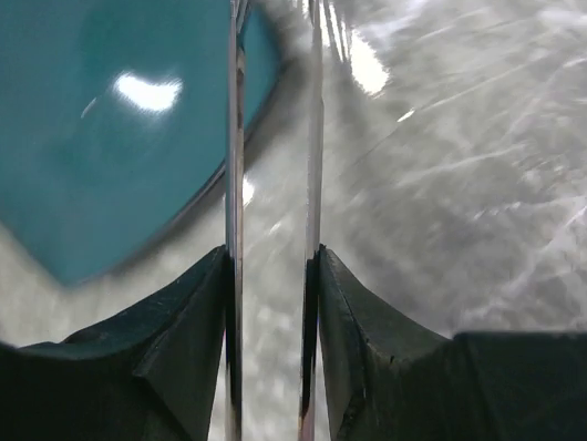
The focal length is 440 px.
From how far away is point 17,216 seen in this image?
0.228 m

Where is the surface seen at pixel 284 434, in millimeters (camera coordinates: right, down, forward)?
(-5, 117, 242)

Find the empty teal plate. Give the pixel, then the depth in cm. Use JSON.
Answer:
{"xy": [58, 106], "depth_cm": 21.5}

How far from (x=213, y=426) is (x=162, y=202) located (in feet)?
0.440

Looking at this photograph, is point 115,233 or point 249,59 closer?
point 249,59

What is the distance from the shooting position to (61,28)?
0.206 m

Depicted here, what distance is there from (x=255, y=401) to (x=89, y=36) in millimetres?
207

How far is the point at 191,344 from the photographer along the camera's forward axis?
0.095 m

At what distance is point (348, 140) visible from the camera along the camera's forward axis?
0.202 meters

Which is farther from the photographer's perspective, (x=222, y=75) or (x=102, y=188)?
(x=102, y=188)

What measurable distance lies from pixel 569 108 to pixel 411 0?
0.080 m

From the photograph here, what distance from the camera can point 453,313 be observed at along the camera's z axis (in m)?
0.208

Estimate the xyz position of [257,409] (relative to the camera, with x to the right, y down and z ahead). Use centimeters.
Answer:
(-2.0, 10.4, 24.2)

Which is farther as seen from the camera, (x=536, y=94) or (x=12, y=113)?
(x=12, y=113)

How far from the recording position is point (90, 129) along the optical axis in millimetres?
213

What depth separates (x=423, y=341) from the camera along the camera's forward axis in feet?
0.241

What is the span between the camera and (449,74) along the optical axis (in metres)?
0.187

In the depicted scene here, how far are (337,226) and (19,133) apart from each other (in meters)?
0.171
